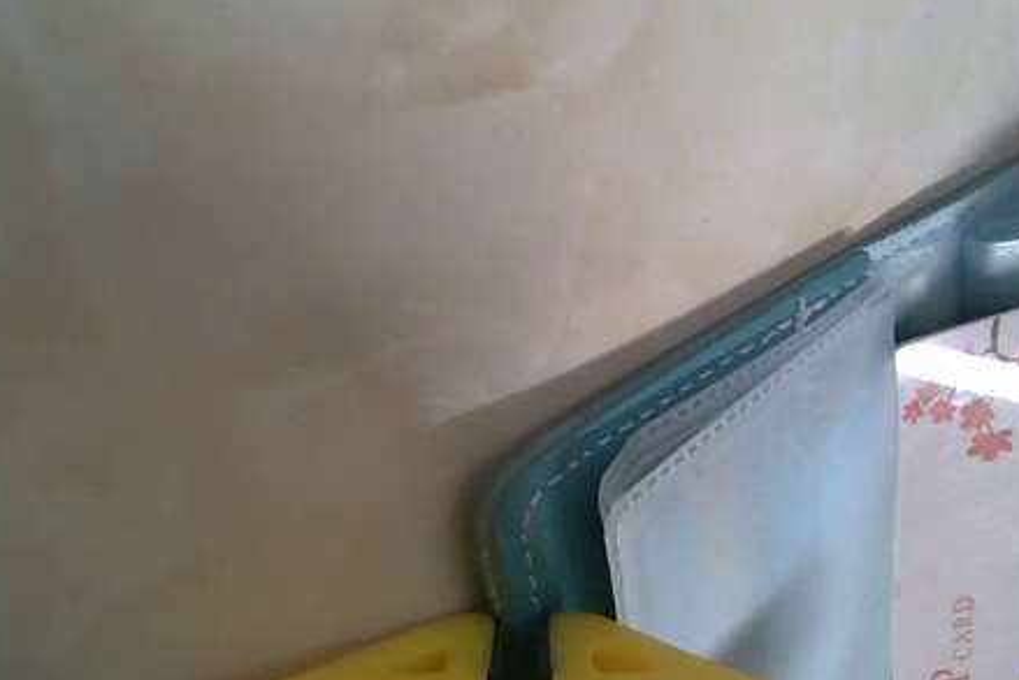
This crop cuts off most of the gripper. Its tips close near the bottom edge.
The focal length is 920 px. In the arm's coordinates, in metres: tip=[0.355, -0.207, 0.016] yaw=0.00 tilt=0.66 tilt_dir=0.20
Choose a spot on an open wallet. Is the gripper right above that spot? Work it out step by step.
Open wallet: pixel (750, 504)
Going straight down, the gripper lands at: (509, 646)
Offset right in the image ≈ 0.026 m
Offset up in the image ≈ 0.011 m
Image right, in the arm's axes = (cos(yaw), sin(yaw)) = (cos(0.00), sin(0.00)) = (1.000, 0.000)
Image up, in the arm's axes = (-sin(yaw), cos(yaw)) = (0.000, 1.000)
Move = offset right × image right + offset up × image up = 0.026 × (1.000, 0.000) + 0.011 × (0.000, 1.000) = (0.026, 0.011) m
Goal = tip + move = (0.355, -0.207) + (0.026, 0.011) = (0.381, -0.196) m
Distance to move = √(0.026² + 0.011²) = 0.028 m
Lined up (within 0.02 m)? 0.028 ≥ 0.02, so no
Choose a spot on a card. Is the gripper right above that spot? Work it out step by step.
Card: pixel (1017, 525)
Going straight down, the gripper lands at: (509, 646)
Offset right in the image ≈ 0.078 m
Offset up in the image ≈ -0.006 m (measured in the arm's xy plane; from this camera angle, the point appears above the landing spot)
Image right, in the arm's axes = (cos(yaw), sin(yaw)) = (cos(0.00), sin(0.00)) = (1.000, 0.000)
Image up, in the arm's axes = (-sin(yaw), cos(yaw)) = (0.000, 1.000)
Move = offset right × image right + offset up × image up = 0.078 × (1.000, 0.000) + (-0.006) × (0.000, 1.000) = (0.078, -0.006) m
Goal = tip + move = (0.355, -0.207) + (0.078, -0.006) = (0.433, -0.213) m
Distance to move = √(0.078² + (-0.006)²) = 0.078 m
Lined up (within 0.02 m)? 0.078 ≥ 0.02, so no
